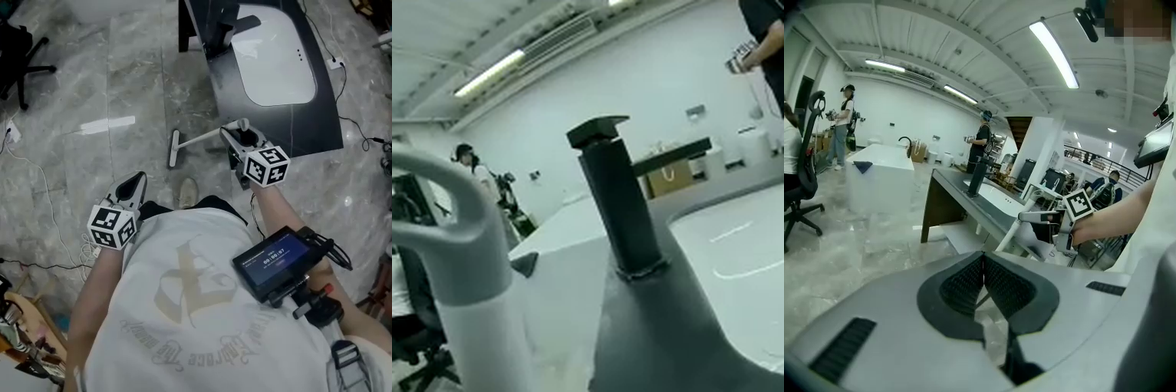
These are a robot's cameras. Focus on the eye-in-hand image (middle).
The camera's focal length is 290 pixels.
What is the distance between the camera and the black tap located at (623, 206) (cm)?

31.5

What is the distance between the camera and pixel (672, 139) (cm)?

455.1

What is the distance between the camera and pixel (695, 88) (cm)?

435.9

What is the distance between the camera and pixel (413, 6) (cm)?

217.8

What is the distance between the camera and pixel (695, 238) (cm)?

41.9

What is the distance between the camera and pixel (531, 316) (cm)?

143.2

